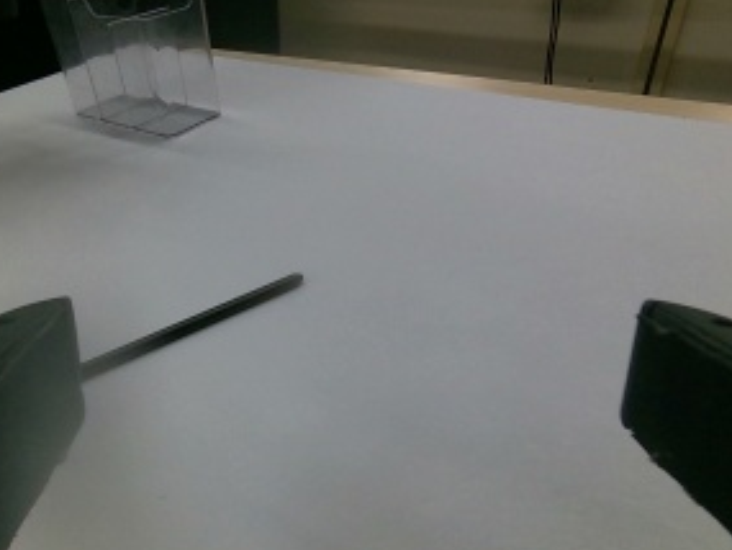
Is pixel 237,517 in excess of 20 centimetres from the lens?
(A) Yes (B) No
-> B
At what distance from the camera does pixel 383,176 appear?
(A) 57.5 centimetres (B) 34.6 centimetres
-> B
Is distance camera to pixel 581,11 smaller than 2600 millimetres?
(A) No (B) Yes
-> B
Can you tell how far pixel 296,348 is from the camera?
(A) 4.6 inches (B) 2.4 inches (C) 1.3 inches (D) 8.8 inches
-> D
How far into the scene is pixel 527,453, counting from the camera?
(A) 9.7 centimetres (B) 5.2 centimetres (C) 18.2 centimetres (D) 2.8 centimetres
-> C
